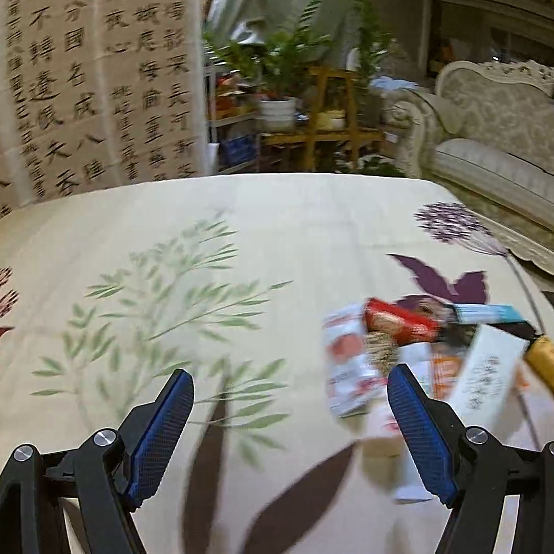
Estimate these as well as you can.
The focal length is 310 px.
A gripper closing on the red can at 406,326 needs an opening of about 21 mm.
The actual distance between the cloth at 207,275 and the red can at 406,326 is close to 161 mm.
